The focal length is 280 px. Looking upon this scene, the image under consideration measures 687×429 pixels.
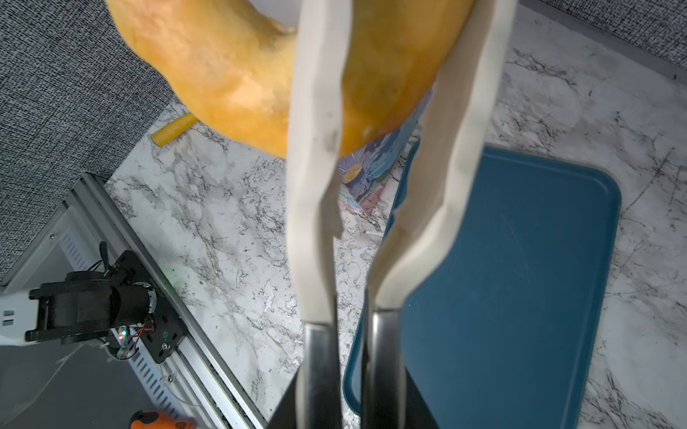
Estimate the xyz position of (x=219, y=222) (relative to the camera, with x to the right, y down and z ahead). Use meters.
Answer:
(-0.217, 0.014, 0.504)

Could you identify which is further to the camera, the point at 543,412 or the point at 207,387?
the point at 207,387

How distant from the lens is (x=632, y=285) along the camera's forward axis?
0.32 metres

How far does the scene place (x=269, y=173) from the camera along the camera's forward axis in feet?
1.62

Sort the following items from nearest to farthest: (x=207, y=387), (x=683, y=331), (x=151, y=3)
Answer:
(x=151, y=3) < (x=683, y=331) < (x=207, y=387)

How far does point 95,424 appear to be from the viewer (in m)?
0.49

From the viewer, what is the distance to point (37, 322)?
36.4 cm

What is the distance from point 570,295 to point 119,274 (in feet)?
2.32

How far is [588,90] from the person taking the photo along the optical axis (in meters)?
0.38

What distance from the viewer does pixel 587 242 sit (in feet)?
1.10

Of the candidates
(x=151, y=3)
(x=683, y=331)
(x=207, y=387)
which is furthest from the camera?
(x=207, y=387)

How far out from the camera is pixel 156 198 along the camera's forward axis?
1.821 ft

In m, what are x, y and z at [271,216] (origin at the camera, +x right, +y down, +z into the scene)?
(-0.120, 0.004, 0.478)

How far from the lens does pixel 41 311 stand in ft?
1.21

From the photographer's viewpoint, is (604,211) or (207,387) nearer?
(604,211)

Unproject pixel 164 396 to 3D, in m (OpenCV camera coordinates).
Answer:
(-0.291, 0.278, 0.466)

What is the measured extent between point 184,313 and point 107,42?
477 millimetres

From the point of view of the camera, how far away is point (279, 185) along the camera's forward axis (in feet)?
1.59

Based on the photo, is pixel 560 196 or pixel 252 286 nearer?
pixel 560 196

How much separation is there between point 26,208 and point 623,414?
3.337ft

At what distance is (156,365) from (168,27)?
563mm

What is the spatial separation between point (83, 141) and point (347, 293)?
0.61 meters
